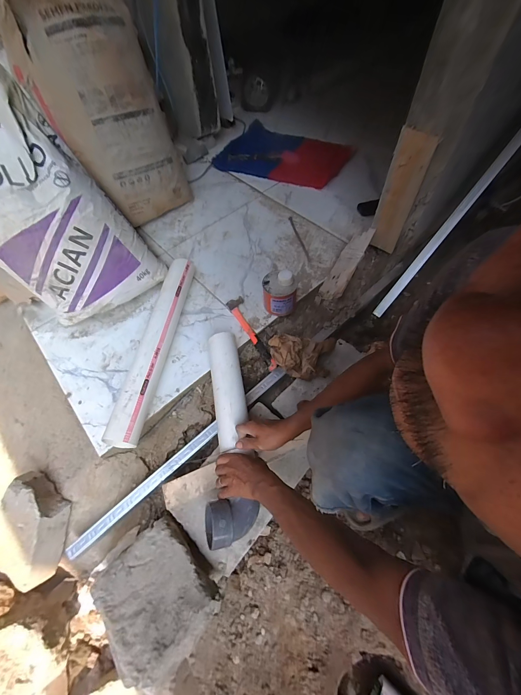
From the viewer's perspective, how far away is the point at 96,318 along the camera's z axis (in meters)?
0.87

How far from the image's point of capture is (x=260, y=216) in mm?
1101

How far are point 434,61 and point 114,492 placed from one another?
119.6 centimetres

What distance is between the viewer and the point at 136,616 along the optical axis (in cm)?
49.4

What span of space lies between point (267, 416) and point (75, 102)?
103.9 cm

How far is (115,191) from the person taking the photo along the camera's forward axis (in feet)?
3.09

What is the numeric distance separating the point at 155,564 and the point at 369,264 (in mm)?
1006

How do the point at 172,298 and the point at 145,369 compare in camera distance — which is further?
the point at 172,298

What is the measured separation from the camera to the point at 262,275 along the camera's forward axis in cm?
91.0

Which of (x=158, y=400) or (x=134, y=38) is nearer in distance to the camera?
(x=158, y=400)

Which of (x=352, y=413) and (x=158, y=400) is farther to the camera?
(x=158, y=400)

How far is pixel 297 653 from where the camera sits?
57.0 centimetres

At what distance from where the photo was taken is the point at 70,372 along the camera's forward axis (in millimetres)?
787

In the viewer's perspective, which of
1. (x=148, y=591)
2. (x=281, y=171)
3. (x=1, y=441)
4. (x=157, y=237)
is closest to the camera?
(x=148, y=591)

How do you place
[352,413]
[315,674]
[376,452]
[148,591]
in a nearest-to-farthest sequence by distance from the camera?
[376,452]
[352,413]
[148,591]
[315,674]

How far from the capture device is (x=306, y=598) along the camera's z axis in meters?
0.58

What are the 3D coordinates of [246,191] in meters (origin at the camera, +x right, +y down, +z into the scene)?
(-0.059, -0.647, 1.167)

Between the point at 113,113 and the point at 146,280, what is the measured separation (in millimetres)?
516

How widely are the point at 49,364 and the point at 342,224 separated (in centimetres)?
106.5

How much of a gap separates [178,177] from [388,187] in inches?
29.73

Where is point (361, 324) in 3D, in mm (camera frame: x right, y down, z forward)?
(325, -73, 907)

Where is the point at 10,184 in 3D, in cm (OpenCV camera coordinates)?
(-58.2, -37.9, 65.4)

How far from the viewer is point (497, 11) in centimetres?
46.8
